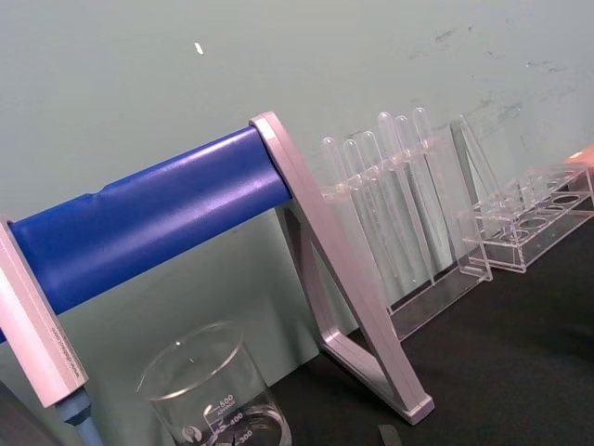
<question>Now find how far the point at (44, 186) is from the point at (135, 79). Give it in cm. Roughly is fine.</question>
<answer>13</answer>
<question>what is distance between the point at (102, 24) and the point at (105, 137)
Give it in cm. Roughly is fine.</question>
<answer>10</answer>
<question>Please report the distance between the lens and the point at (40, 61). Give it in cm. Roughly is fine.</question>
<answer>31</answer>
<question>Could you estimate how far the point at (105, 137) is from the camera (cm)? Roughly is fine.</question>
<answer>34</answer>
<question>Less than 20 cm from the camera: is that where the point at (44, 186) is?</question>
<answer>No</answer>
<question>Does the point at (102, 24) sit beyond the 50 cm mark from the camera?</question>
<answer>No</answer>
